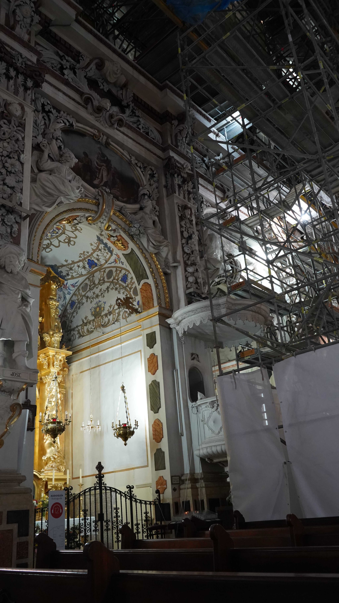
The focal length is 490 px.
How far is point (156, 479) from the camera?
30.9ft

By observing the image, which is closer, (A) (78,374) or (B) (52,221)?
(B) (52,221)

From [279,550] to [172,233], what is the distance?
9.07 meters

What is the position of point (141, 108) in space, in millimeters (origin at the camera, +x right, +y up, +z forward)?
(-669, 4663, 11930)

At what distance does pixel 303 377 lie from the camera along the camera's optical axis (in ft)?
21.4

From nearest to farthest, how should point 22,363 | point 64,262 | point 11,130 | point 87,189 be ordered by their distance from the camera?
1. point 22,363
2. point 11,130
3. point 87,189
4. point 64,262

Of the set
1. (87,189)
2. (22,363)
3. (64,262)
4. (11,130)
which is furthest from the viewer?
(64,262)

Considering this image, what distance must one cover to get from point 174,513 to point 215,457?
1.23 metres

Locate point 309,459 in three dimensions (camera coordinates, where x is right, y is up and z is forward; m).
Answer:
(1.76, -1.98, 6.20)

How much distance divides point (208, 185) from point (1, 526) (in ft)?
32.8

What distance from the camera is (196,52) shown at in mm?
12070

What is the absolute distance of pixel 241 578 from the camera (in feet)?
6.23

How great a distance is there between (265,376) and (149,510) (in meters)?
3.77

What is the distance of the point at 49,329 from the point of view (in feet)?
38.6

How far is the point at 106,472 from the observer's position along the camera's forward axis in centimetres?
1071

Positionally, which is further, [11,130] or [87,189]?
[87,189]

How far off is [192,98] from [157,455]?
9539 mm

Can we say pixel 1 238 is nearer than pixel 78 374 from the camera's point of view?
Yes

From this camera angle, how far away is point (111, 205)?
10125 millimetres

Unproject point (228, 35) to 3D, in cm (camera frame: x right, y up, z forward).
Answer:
(94, 420, 780)

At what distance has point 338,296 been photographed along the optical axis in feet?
33.6

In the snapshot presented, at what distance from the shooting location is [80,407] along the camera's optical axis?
11820 millimetres

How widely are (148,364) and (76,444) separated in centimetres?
295
